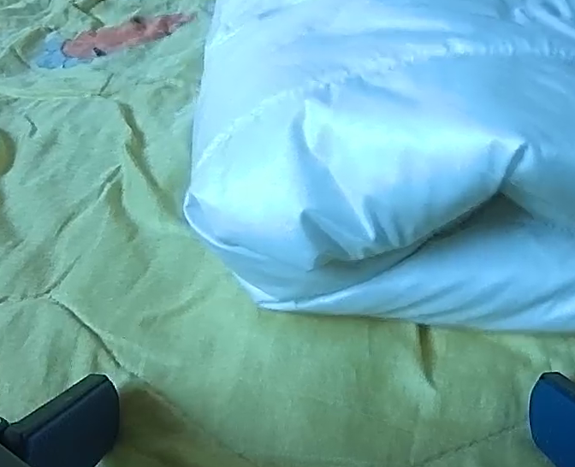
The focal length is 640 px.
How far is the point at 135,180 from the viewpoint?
0.23m

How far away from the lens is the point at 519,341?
0.548 ft

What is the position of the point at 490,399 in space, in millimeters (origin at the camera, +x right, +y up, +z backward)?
(51, -42, -152)

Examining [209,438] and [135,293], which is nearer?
[209,438]

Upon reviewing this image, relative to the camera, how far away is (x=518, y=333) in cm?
16.9

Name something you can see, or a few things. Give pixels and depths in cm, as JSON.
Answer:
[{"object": "white padded jacket", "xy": [520, 121], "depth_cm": 12.4}, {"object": "yellow bedspread", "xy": [8, 137], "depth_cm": 25.7}]

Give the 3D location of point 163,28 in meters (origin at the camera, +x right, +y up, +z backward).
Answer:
(-0.073, 0.119, -0.358)

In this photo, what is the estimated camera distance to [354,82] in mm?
143

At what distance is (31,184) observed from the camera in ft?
0.75

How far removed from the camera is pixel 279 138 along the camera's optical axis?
142 millimetres

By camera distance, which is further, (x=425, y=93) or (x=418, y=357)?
(x=418, y=357)

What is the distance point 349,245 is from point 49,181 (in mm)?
137

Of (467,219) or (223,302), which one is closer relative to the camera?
(467,219)

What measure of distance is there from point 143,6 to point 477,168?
326mm

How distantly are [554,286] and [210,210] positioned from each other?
89mm

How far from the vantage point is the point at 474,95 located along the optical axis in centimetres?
13.0

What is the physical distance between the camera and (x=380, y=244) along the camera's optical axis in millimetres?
142

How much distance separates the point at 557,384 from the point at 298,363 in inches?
2.64
